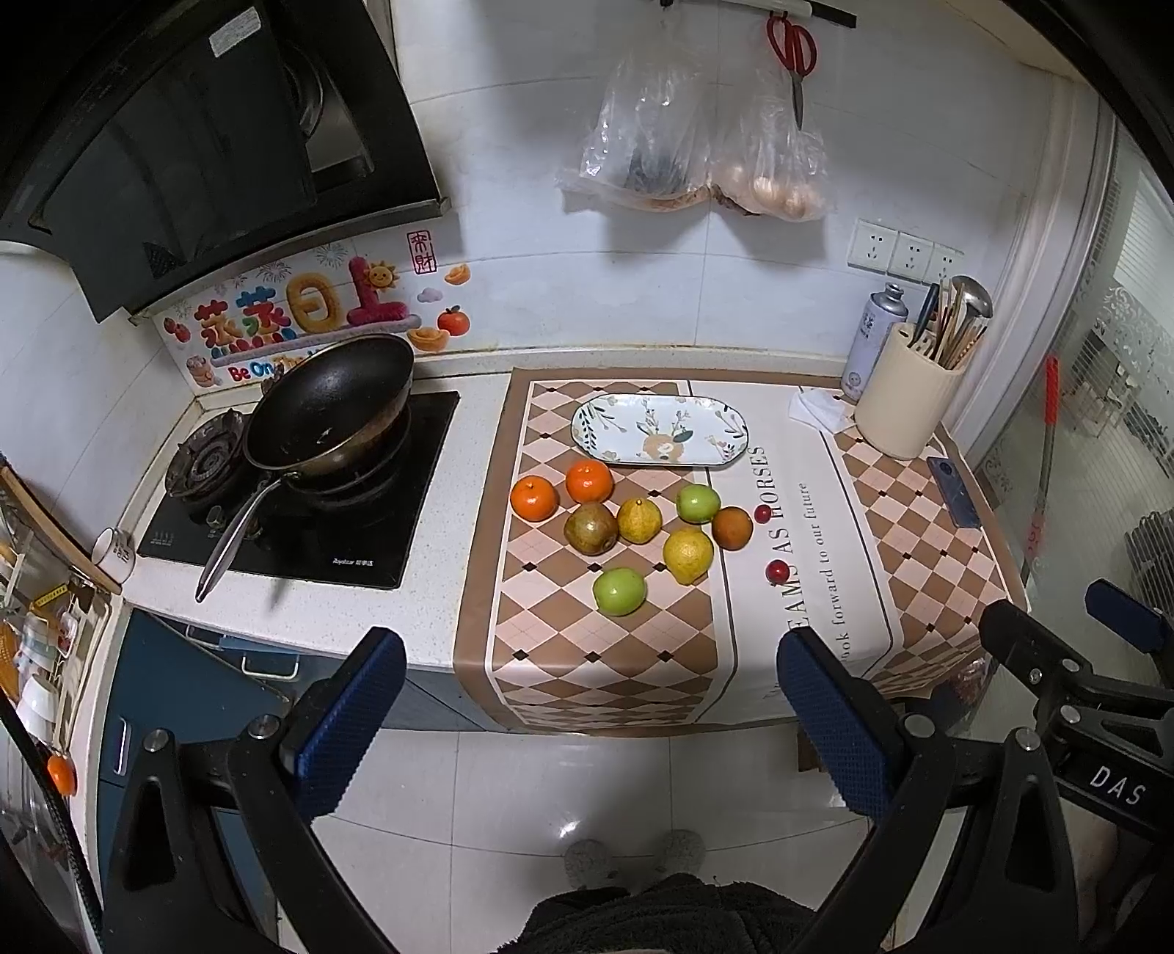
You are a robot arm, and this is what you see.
Seen by the camera, which item is not farther left, the brown pear or the black wok? the brown pear
Sliding the brown pear toward the black wok? Push it left or right, as the camera sees it? left
